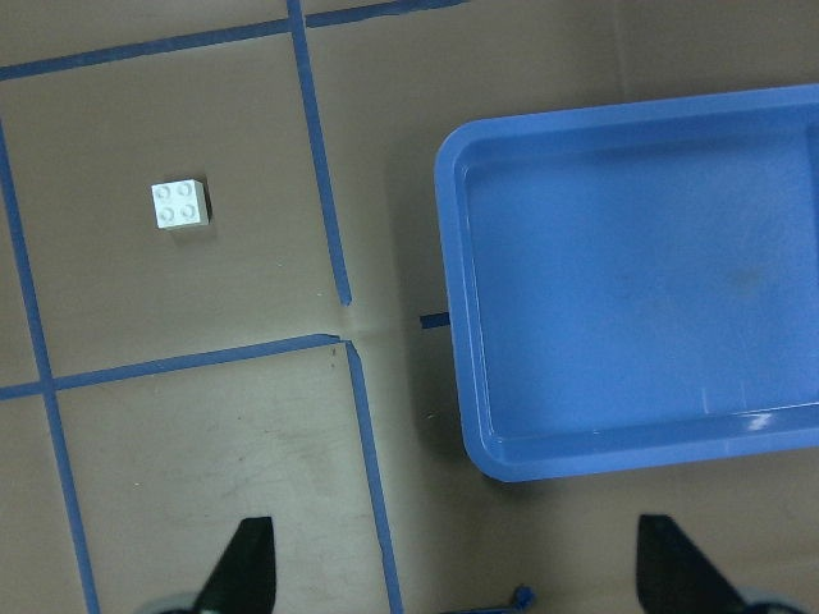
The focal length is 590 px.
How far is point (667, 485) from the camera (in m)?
0.473
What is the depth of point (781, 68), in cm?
45.3
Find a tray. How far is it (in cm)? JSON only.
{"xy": [639, 283], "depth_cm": 46.0}
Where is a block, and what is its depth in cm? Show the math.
Pixel: (179, 202)
Opposite edges: (177, 180), (185, 228)
Span in the image = sqrt((185 - 177)^2 + (228 - 180)^2) = 49 px
Actual span ≈ 3.5 cm
Depth = focal length * actual span / span in the image = 590 * 3.5 / 49 = 42.1 cm
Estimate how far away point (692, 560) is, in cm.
12.1
